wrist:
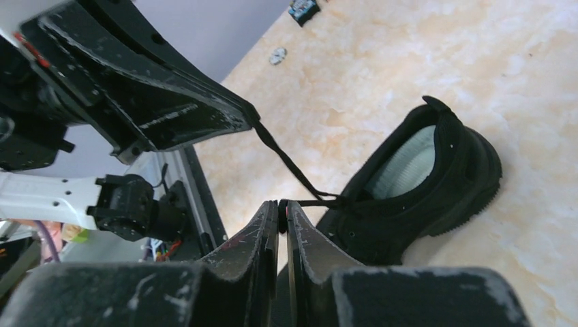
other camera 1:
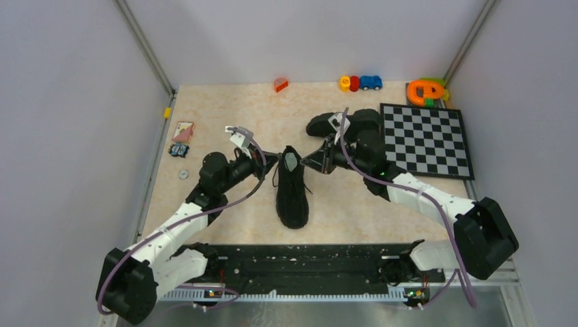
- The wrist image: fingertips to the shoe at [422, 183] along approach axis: 5.6 centimeters
